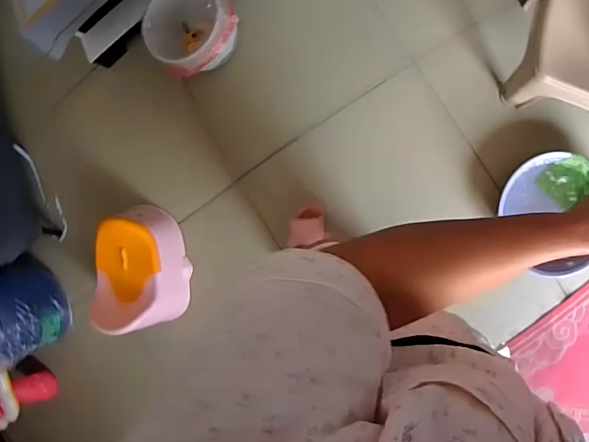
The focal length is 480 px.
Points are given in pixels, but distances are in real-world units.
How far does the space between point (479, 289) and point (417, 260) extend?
6.9 cm

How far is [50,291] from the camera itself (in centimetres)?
145.6

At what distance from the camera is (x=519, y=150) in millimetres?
1178

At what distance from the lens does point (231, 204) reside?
4.653 ft

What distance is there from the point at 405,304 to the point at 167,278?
3.518ft

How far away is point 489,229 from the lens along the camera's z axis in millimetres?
351

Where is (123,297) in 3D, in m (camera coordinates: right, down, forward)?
(-0.509, 0.232, 1.331)

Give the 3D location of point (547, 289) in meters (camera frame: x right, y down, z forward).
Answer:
(0.704, 0.215, 1.215)

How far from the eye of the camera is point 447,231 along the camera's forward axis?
34.0 centimetres

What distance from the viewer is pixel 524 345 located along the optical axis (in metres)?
1.258

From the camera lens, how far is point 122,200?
165.5 cm

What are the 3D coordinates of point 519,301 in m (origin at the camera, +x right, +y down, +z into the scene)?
(0.630, 0.249, 1.249)

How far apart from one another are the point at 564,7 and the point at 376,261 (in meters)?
0.899

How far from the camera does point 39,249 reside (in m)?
1.553

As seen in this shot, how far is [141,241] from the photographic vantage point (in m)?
1.303
